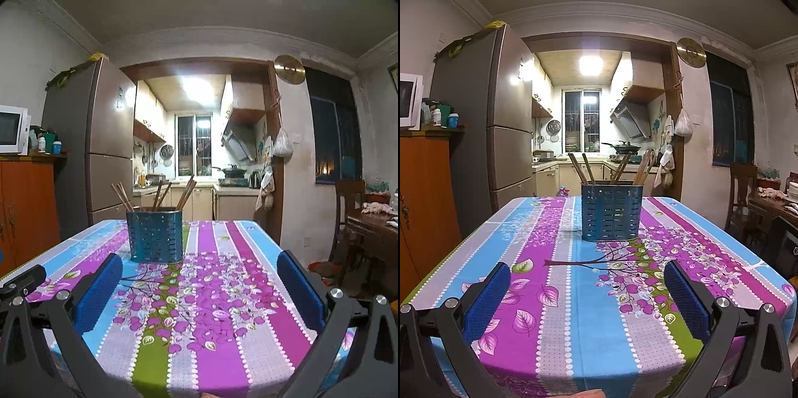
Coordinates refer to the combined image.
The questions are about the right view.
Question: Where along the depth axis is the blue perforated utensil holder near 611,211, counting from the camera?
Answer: Close to 44.5cm.

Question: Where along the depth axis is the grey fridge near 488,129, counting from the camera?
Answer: Close to 86.2cm.

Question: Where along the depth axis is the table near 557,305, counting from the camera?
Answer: Close to 26.2cm.

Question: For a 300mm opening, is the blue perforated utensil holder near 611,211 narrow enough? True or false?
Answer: true

